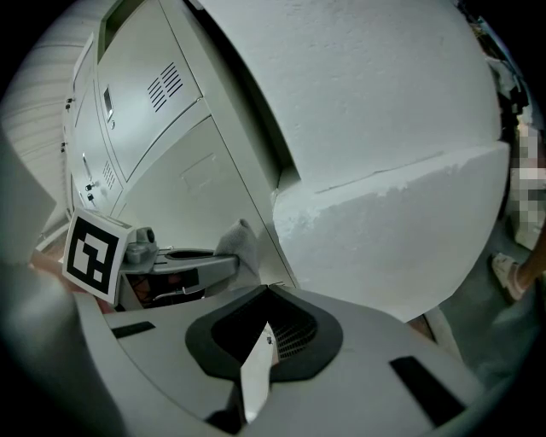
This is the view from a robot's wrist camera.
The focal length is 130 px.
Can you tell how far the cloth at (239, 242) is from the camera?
About 165 mm
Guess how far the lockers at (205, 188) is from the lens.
About 176 mm
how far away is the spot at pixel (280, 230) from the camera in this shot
About 116 mm
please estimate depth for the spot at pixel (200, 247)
About 227 mm
